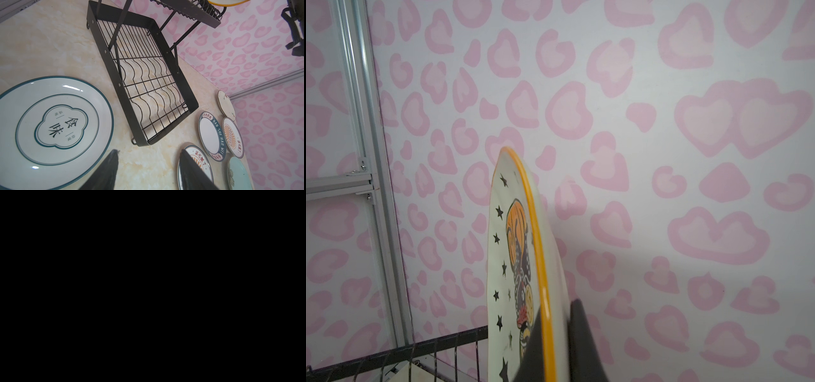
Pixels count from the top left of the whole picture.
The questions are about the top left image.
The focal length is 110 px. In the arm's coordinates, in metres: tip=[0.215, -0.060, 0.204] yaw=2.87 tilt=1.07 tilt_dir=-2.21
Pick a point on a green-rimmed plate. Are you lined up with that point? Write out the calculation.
Green-rimmed plate: at (49, 121)
Where the gripper would land if it went straight down: (100, 156)
Offset right in the image: about -0.106 m
Offset up in the image: about 0.059 m
Image right, in the arm's axes = (cos(yaw), sin(yaw)) = (cos(2.87), sin(2.87)) = (-0.963, 0.268)
Image up, in the arm's axes = (-sin(yaw), cos(yaw)) = (-0.268, -0.963)
Move = offset right * image right + offset up * image up = -0.106 * (-0.963, 0.268) + 0.059 * (-0.268, -0.963) = (0.086, -0.085) m
New position = tip + move = (0.215, -0.060) + (0.086, -0.085) = (0.301, -0.145) m
Distance to move = sqrt(0.086^2 + (-0.085)^2) = 0.121 m
Lined up (within 0.02 m)? 0.121 >= 0.02, so no
